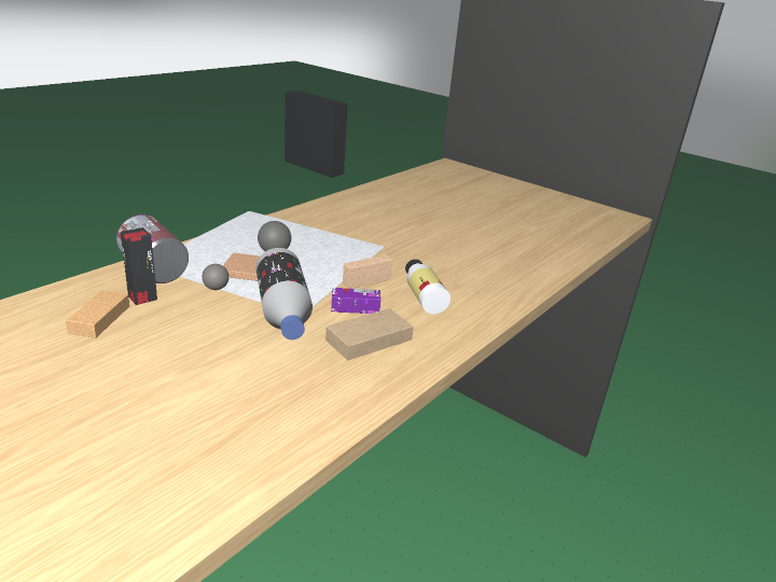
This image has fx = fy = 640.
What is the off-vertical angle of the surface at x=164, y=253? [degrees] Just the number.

0

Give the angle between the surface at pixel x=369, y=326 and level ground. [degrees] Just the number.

0

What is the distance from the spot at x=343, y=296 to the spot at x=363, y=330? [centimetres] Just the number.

9

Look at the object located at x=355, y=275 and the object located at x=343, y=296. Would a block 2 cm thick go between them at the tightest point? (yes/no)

Yes.

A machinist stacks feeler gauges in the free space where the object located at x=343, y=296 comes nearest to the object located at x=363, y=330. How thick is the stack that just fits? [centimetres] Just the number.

2

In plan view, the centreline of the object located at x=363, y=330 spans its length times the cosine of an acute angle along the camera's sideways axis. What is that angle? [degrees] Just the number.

35

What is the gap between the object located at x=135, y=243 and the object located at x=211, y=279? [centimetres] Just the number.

7

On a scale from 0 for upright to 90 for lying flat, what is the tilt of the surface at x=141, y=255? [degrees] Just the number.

0

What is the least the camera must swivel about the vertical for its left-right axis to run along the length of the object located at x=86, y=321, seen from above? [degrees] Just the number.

81

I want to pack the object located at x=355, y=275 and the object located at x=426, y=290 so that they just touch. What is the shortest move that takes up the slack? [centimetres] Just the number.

2

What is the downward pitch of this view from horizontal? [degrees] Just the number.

28

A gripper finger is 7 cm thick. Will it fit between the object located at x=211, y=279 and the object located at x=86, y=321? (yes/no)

Yes.

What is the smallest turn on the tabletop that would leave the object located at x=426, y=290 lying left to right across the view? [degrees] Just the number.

75

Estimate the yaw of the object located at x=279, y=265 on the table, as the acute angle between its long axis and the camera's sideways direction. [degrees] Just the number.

75

